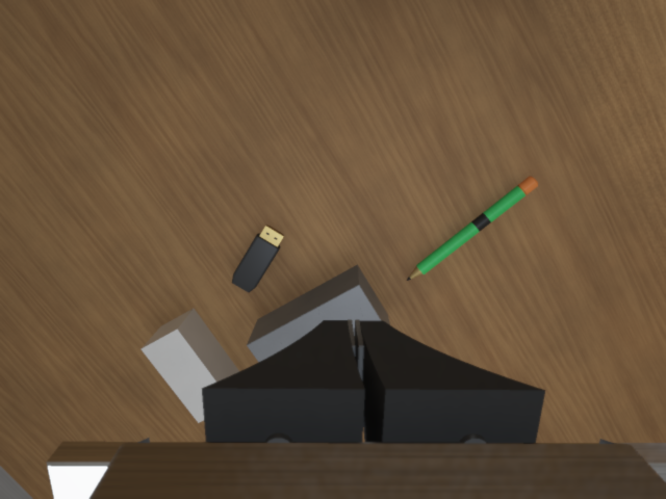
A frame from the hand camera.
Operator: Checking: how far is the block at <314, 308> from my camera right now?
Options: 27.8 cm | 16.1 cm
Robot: 27.8 cm
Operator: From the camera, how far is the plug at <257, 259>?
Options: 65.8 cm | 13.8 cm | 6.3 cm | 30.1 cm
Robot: 30.1 cm
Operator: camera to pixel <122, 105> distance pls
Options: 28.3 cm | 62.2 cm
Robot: 28.3 cm
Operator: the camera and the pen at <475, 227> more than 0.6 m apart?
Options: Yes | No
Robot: No
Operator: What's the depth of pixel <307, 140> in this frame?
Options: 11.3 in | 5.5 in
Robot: 11.3 in
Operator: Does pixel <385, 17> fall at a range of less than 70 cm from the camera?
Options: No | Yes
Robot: Yes
